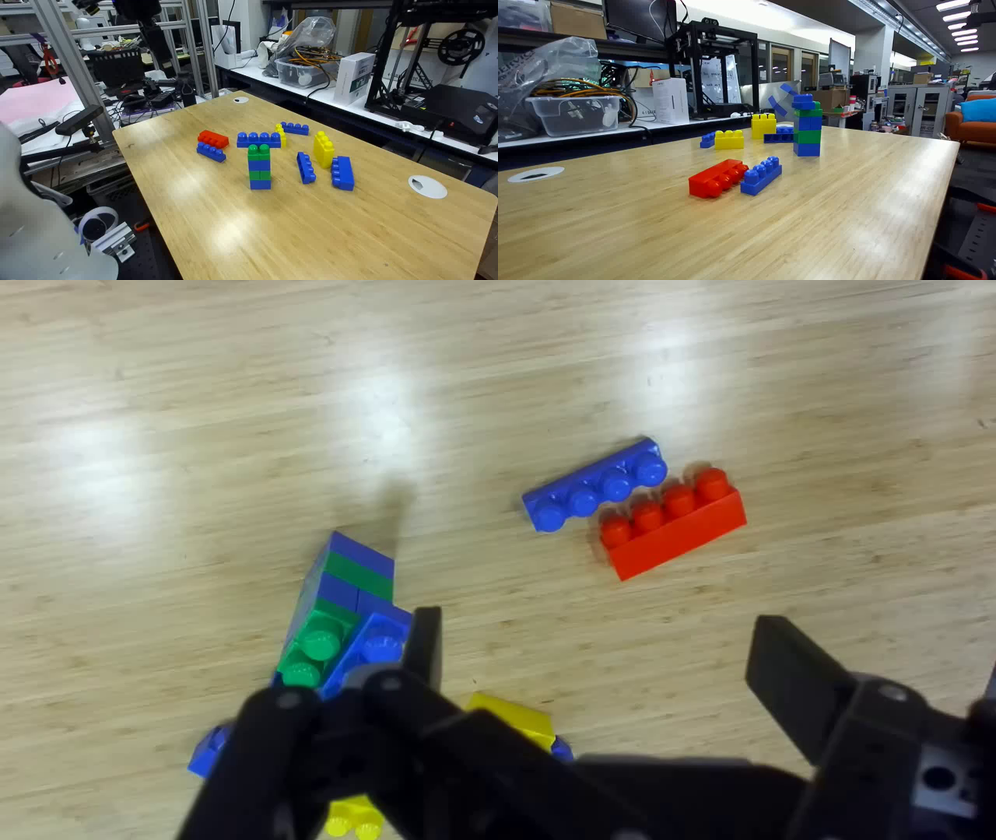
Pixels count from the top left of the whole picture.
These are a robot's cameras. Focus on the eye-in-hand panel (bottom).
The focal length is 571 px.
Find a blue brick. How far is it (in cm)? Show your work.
Pixel: (596, 486)
Opposite edges: (530, 519), (661, 456)
Apparent span = sqrt((661 - 530)**2 + (519 - 456)**2) = 145 px
Real span ~ 12.4 cm
Distance = focal length * real span / apparent span = 571 * 12.4 / 145 = 48.8 cm
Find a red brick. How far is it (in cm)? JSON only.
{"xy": [675, 532], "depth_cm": 52.5}
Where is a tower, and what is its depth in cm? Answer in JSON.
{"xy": [361, 575], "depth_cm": 47.7}
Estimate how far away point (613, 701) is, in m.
0.66
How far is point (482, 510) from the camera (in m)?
0.53
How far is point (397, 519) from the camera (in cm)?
51.8
